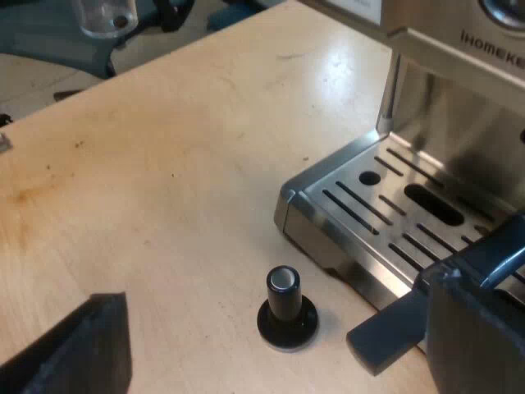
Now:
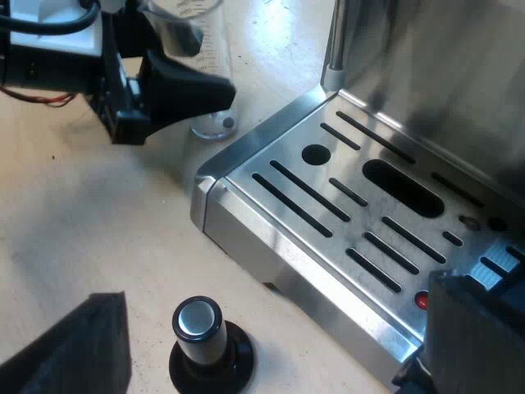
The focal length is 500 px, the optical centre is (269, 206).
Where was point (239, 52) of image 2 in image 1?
[312, 102]
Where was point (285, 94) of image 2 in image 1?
[348, 134]
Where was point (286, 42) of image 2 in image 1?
[349, 96]
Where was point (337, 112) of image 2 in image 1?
[387, 149]
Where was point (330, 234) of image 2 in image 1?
[378, 233]
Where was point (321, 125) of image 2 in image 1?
[374, 157]
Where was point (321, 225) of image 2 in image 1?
[372, 226]
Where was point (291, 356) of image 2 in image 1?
[345, 323]
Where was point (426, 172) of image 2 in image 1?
[452, 195]
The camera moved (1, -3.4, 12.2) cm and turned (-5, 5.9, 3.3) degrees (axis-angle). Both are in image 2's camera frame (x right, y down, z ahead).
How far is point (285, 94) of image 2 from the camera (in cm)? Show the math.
Match in image 1: (348, 134)
Lens distortion: small
Corrected for the turn = (348, 134) rotated by (5, -5.9, -3.3) degrees = (291, 87)
Shift in y = 87 - 94 = -7 px, too small to triangulate
Depth by eye: about 44.5 cm
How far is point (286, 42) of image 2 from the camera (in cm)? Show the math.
Match in image 1: (349, 96)
Lens distortion: small
Corrected for the turn = (349, 96) rotated by (5, -5.9, -3.3) degrees = (290, 48)
Shift in y = 48 - 42 = 6 px, too small to triangulate
Depth by eye: about 48.9 cm
